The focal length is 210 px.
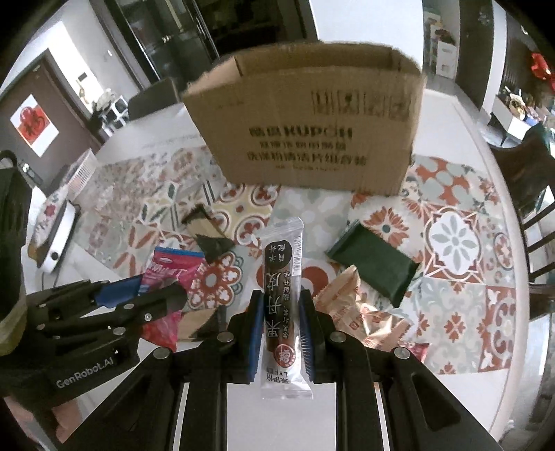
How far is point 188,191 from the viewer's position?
12.62 inches

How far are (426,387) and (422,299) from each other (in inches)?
6.16

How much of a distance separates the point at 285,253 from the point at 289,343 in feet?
0.154

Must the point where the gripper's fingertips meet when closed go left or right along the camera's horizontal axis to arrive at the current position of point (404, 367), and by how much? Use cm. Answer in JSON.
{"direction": "right", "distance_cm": 4.1}

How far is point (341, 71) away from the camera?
0.118 meters

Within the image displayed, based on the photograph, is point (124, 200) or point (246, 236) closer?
point (246, 236)

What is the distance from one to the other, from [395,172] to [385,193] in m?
0.037

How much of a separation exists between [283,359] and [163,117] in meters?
0.784

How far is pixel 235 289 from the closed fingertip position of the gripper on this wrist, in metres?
0.108

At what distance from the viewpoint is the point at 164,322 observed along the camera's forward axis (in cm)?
12.5

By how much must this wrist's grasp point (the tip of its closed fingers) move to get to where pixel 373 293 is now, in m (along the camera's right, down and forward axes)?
(0.088, 0.016, 0.059)

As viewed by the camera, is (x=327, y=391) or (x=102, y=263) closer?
(x=327, y=391)

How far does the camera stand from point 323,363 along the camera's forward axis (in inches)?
2.58

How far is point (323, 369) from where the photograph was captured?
64 mm

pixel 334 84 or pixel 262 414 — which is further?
pixel 262 414

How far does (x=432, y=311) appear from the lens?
0.163 metres

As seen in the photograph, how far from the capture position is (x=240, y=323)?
0.087 m

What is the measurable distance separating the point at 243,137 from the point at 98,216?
1.514ft

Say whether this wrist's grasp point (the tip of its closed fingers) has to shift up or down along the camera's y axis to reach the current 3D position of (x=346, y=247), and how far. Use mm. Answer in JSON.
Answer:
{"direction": "up", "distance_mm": 28}

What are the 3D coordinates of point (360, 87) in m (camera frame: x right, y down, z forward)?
(0.061, -0.115, 0.124)

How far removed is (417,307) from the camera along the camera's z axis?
170mm

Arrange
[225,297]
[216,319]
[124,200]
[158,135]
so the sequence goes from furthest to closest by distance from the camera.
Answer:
[158,135], [124,200], [225,297], [216,319]

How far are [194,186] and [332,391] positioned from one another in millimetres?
336

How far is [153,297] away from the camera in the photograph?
10.9cm

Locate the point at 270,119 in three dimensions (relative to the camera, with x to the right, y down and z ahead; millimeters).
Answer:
(-9, -112, 178)

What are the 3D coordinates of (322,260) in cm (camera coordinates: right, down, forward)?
(4.2, 2.2, 21.7)

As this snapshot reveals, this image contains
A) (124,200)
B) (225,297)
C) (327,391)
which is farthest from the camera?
(124,200)
